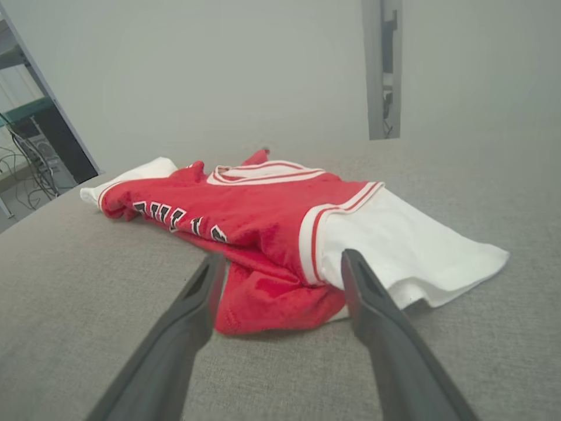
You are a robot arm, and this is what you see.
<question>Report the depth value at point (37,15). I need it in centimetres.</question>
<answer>Estimated at 79.7 cm.</answer>
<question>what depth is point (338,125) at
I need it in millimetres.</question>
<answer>Depth: 719 mm.</answer>
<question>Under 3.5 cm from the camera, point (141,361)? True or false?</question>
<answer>False</answer>
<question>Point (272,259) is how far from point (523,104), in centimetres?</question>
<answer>65.7 cm or so.</answer>
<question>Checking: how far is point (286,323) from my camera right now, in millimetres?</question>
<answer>Looks like 166 mm.</answer>
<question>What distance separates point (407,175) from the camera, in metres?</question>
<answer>About 0.294 m from the camera.</answer>
